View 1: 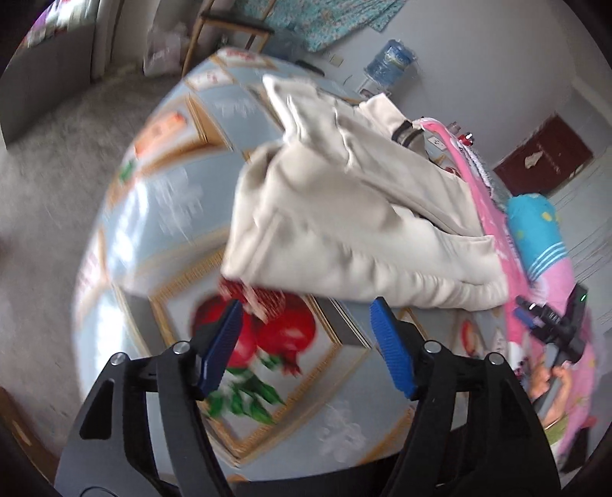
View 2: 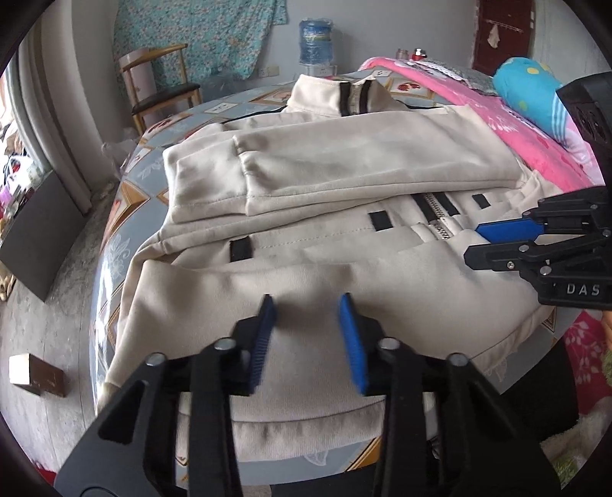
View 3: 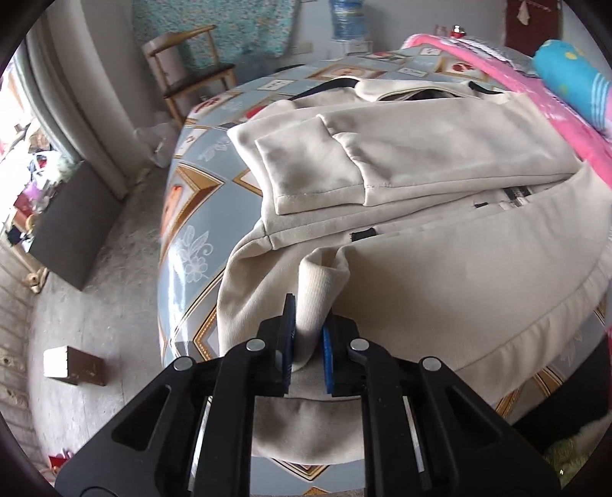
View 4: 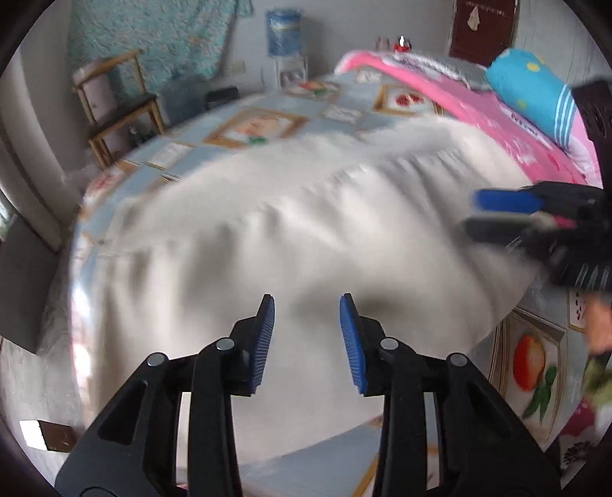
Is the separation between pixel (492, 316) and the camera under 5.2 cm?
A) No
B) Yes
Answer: A
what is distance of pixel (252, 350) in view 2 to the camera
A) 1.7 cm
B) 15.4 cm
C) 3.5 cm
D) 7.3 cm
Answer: D
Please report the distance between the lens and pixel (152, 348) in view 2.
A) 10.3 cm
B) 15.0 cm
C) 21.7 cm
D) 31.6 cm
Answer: A
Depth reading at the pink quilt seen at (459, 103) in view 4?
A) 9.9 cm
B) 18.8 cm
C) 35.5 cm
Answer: C
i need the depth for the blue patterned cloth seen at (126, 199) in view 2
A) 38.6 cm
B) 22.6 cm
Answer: B
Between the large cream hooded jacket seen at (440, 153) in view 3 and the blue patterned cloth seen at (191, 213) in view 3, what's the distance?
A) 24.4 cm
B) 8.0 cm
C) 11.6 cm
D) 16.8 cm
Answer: A
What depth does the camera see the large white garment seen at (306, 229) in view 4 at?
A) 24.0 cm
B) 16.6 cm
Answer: B
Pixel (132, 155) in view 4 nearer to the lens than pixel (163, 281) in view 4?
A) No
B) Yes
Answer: A
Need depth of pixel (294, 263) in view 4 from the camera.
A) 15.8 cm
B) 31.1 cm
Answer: A
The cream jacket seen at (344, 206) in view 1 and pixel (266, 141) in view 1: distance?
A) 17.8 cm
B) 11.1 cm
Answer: B
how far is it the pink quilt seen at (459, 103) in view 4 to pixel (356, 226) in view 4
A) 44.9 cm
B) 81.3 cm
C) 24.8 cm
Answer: A
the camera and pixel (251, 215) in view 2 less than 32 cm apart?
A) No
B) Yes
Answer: B
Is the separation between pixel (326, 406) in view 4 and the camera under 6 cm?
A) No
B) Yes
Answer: A
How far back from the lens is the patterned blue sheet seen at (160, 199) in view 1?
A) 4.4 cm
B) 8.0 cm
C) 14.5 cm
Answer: C
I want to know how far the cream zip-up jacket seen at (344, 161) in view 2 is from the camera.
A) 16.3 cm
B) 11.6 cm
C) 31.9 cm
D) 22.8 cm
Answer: D
